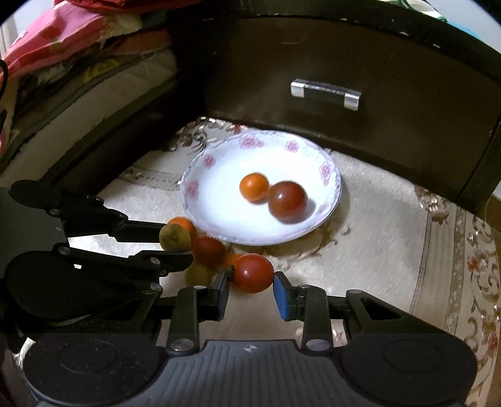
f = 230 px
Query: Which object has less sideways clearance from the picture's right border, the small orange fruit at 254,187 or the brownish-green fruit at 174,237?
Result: the small orange fruit
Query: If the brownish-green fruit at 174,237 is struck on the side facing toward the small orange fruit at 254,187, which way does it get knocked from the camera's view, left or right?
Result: left
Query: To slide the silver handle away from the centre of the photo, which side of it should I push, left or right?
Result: left
